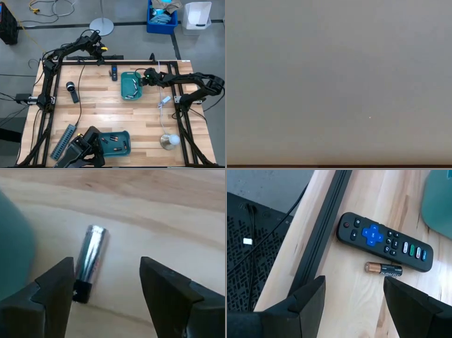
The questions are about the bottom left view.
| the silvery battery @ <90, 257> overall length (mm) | 52 |
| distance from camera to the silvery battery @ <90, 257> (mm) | 127 |
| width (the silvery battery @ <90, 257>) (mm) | 15 |
